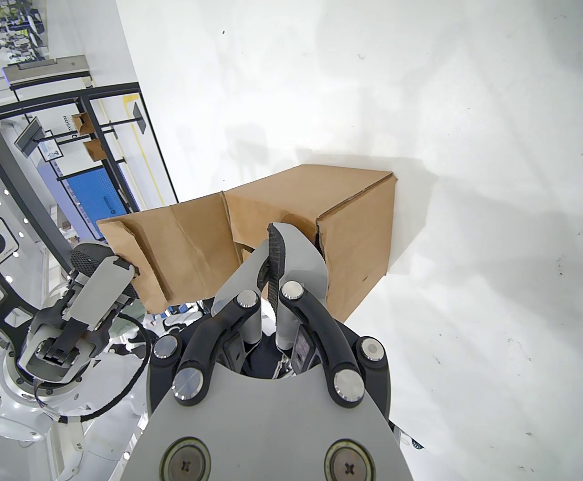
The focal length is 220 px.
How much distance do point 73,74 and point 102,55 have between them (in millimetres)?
1122

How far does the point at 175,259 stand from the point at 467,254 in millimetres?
194

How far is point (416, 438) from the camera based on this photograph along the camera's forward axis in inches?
9.73

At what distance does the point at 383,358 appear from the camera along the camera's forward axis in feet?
0.224

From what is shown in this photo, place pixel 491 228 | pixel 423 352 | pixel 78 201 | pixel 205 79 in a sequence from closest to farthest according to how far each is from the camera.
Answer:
1. pixel 491 228
2. pixel 423 352
3. pixel 205 79
4. pixel 78 201

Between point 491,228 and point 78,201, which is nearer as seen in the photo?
point 491,228

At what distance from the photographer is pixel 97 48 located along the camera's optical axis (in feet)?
8.039

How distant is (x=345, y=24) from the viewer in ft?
0.384

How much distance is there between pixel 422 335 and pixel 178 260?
20.5 centimetres

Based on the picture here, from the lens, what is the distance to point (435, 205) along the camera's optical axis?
0.418ft

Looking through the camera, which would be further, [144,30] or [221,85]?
[144,30]

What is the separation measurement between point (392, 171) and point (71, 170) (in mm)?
4980

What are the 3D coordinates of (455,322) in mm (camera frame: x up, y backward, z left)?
(-60, -149, -127)

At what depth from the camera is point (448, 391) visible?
181mm

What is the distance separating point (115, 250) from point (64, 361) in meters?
0.089

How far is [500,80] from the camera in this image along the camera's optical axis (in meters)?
0.083

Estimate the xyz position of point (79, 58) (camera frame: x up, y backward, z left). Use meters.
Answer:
(2.647, -2.968, 2.900)

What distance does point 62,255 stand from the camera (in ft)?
3.519

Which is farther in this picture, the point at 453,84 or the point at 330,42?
the point at 330,42

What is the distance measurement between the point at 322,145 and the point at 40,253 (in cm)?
654.9

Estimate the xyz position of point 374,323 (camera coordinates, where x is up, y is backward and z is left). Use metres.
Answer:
(-0.086, -0.216, -0.095)

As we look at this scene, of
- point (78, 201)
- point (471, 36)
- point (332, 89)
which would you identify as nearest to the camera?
point (471, 36)

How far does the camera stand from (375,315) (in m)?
0.209
